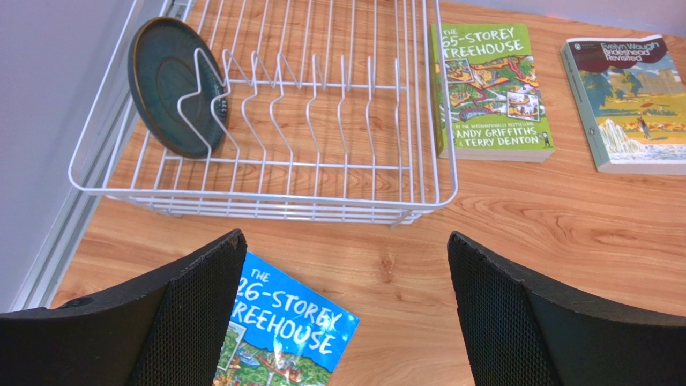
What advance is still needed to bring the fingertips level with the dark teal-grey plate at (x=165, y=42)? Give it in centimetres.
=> Roughly 25.0 centimetres ahead of the tips.
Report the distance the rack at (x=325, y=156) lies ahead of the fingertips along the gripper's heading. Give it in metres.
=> Looks like 0.220 metres.
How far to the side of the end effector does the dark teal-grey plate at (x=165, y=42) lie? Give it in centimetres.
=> Roughly 18.0 centimetres to the left for the dark teal-grey plate at (x=165, y=42).
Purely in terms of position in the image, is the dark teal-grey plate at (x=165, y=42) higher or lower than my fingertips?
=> In the image, the dark teal-grey plate at (x=165, y=42) appears higher than the fingertips.
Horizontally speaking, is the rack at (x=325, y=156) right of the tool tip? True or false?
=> False.
